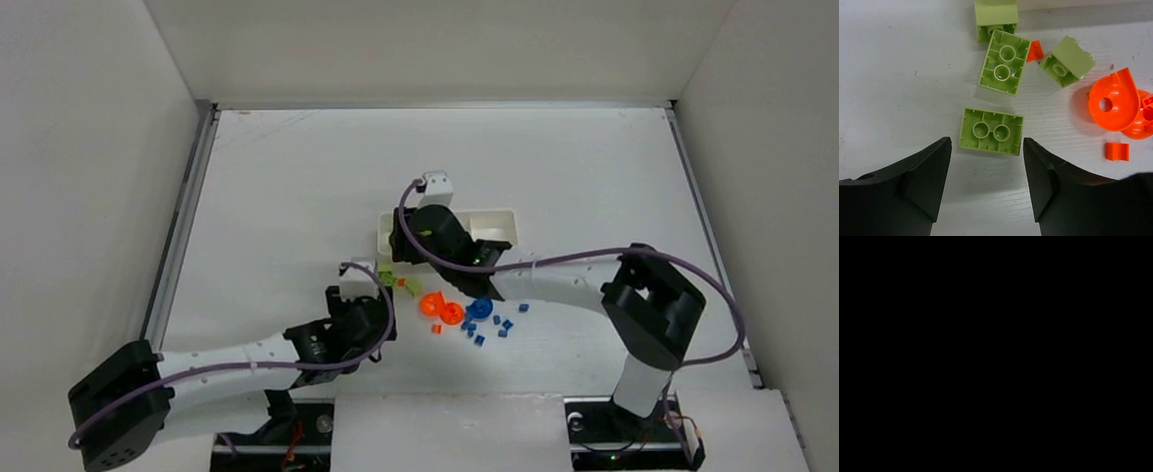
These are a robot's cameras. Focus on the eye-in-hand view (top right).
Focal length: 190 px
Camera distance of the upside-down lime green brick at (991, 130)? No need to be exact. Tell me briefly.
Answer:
Maybe 6 inches.
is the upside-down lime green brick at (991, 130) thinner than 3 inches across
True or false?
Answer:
True
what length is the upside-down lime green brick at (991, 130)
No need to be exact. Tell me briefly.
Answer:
close to 2 inches
